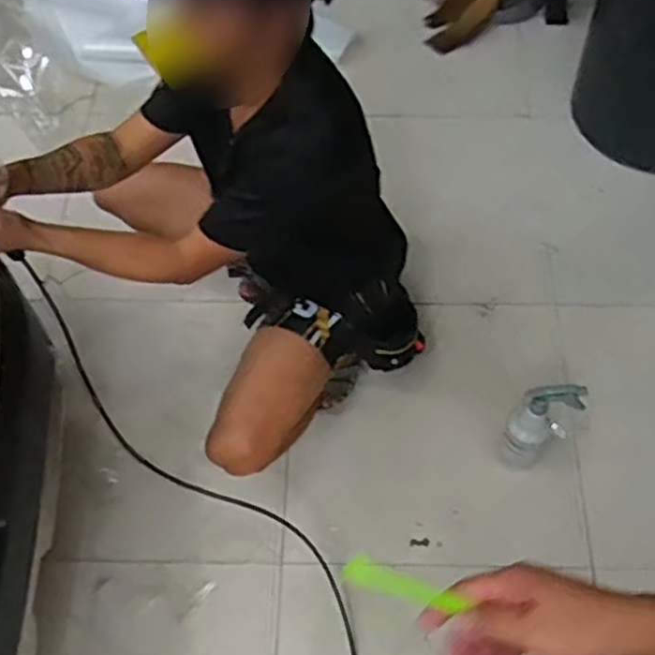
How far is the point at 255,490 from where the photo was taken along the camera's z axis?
1400 millimetres

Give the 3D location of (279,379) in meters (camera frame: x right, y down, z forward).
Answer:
(-0.079, 0.086, 1.199)

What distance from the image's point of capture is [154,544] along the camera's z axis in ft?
4.475

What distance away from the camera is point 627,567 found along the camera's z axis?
4.588 ft

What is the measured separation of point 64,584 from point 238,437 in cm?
47.3

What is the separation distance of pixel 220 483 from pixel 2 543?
56.5 centimetres

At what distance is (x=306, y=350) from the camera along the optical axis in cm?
122.4

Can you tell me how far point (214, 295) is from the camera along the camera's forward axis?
1.657 meters

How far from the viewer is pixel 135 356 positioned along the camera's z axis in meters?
1.610

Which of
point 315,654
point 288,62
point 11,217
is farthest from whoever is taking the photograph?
point 315,654

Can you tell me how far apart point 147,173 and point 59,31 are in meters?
1.036

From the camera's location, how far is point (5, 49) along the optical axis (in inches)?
79.30

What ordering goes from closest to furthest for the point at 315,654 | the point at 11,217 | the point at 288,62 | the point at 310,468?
the point at 11,217 < the point at 288,62 < the point at 315,654 < the point at 310,468

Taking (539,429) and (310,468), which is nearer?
(539,429)

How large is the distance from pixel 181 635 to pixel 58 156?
2.794ft

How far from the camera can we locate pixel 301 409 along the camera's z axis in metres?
1.203

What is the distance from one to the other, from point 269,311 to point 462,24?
66.02 inches

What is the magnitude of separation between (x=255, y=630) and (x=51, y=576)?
38.3 cm

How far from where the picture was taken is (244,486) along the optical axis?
1.410 m

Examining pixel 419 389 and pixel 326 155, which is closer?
pixel 326 155

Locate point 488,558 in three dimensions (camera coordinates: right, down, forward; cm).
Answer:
(30.5, 43.8, 134.4)

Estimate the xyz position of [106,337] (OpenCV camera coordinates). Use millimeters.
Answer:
(-491, 24, 1625)
